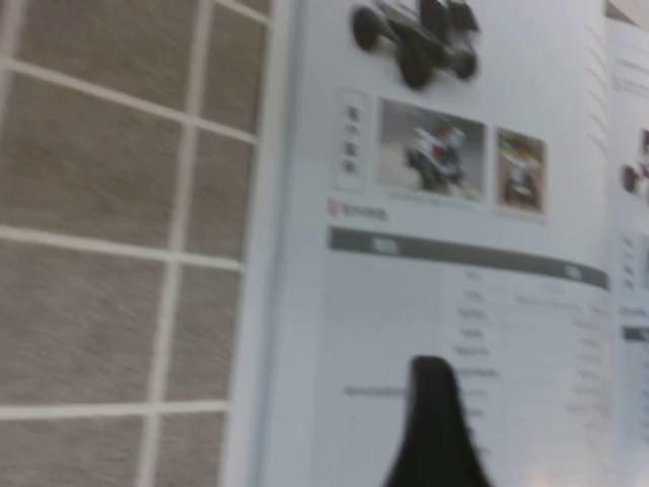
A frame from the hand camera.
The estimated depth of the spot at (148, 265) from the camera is 6.1 in.
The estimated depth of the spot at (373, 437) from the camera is 7.1 in.
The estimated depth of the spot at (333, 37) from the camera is 7.4 in.
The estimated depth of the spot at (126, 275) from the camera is 5.9 in.
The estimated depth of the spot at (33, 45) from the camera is 5.6 in.
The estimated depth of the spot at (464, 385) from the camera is 7.8 in.
